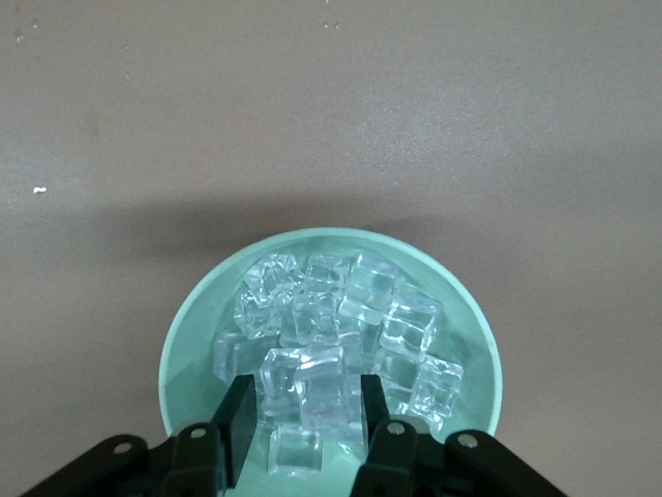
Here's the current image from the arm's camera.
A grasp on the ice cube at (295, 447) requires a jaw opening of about 0.026 metres.
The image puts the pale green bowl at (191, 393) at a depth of 0.174 metres.
